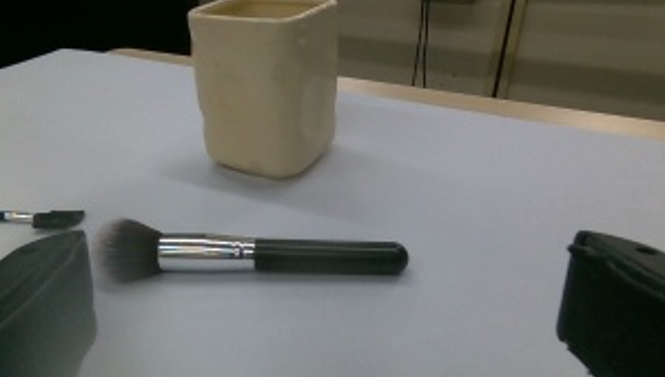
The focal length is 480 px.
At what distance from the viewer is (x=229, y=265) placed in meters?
0.243

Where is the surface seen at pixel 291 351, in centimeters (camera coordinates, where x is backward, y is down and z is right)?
(-20.7, 7.1, -1.8)

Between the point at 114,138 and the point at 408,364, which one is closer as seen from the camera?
the point at 408,364

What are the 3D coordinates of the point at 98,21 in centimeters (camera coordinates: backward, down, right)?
(-110.5, -39.7, -55.3)

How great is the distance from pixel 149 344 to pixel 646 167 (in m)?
0.339

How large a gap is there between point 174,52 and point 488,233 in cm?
127.8

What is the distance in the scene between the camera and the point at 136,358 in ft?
0.657

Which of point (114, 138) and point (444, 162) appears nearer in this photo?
point (444, 162)

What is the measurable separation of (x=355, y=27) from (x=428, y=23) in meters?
0.230

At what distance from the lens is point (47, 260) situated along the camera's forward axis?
72mm

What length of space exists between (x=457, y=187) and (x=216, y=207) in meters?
0.159

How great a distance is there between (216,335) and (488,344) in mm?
120

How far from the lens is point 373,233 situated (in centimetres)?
28.3

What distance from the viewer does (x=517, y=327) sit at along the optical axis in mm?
222

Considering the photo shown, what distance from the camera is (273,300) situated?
9.19 inches

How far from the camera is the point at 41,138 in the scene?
39.7 cm

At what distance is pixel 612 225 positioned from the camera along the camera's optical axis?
0.292m

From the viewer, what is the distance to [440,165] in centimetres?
35.6

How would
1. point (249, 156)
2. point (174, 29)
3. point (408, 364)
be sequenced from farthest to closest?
1. point (174, 29)
2. point (249, 156)
3. point (408, 364)

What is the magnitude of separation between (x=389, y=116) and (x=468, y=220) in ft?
0.545

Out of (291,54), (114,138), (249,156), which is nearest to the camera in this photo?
(291,54)

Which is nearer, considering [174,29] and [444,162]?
[444,162]

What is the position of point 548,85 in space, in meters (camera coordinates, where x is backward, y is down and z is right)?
(-1.459, -0.292, 0.610)
